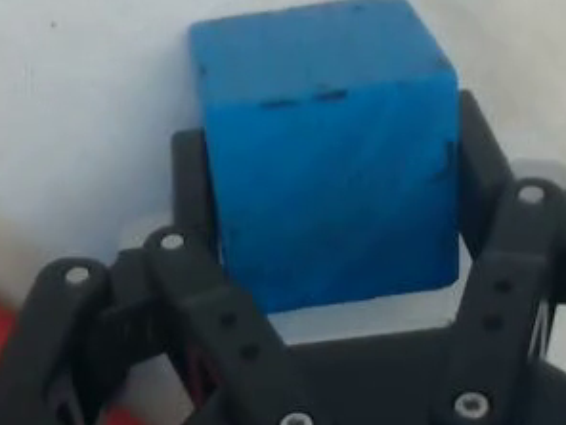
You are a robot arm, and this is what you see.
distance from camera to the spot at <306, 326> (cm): 33.0
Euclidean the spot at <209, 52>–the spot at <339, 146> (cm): 4.8
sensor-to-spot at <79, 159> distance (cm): 27.7
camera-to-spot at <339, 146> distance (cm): 21.6
